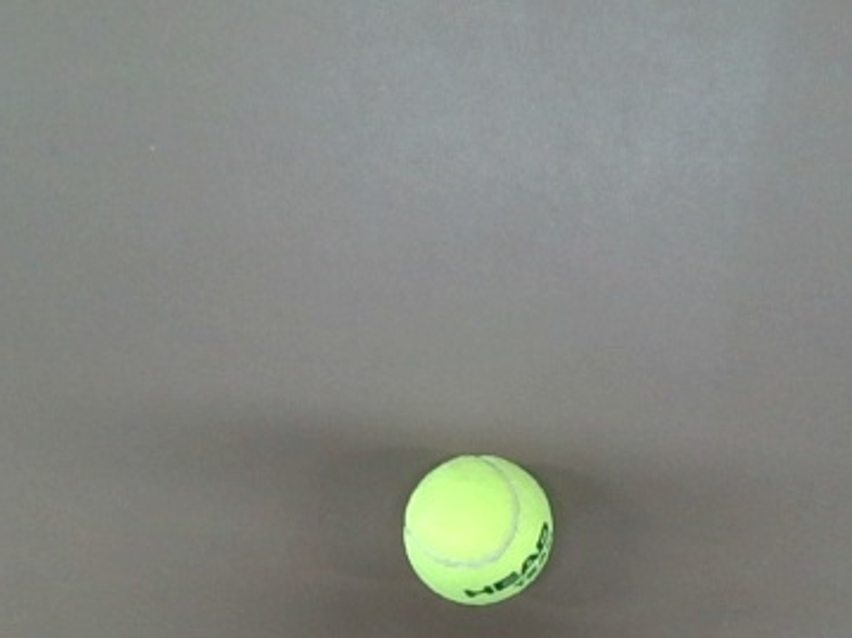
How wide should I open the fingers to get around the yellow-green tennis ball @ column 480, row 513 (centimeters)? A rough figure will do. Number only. 6
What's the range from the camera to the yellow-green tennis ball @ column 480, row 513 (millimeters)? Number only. 392
